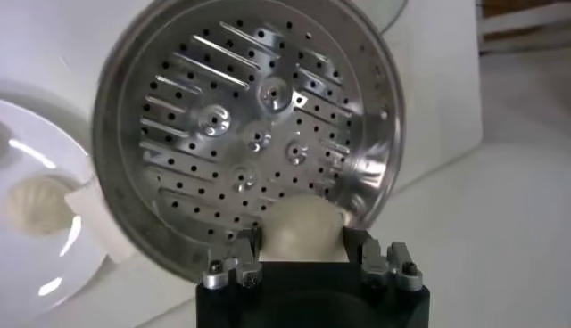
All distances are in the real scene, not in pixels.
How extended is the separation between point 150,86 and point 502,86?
101.2cm

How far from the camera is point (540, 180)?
1.653 ft

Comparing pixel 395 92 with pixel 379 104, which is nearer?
pixel 395 92

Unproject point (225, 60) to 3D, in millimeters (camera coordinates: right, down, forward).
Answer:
(-67, -110, 306)

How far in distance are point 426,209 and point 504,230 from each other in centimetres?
12.1

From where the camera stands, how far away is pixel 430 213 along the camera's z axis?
518mm

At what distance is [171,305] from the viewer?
511mm

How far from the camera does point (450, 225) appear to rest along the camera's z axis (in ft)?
1.567

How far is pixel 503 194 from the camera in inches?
19.70

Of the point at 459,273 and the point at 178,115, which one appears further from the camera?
the point at 459,273

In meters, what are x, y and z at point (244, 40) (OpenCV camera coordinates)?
(-0.046, -0.131, 0.307)

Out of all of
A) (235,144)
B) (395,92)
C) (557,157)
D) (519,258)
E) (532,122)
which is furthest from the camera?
(532,122)

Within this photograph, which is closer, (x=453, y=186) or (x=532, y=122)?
(x=453, y=186)

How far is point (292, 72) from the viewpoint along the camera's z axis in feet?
1.093

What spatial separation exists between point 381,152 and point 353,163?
5.1cm

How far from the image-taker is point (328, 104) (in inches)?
14.08

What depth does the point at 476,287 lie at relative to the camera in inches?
14.61

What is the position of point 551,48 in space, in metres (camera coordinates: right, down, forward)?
(0.929, -0.412, 1.026)

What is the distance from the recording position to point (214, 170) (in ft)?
1.096

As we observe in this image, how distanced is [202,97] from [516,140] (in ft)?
2.202

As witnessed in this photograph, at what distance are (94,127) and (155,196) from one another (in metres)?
0.116

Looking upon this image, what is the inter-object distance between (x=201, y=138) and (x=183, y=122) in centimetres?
2.5

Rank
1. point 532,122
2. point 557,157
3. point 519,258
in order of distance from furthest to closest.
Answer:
point 532,122, point 557,157, point 519,258
